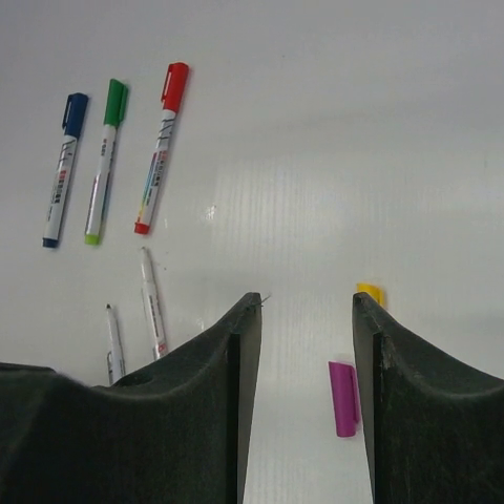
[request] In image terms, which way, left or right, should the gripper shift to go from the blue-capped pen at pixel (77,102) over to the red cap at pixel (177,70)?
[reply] right
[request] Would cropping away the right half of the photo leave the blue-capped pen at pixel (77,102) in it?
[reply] yes
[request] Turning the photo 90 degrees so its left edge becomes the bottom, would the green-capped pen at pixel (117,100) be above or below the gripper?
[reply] below
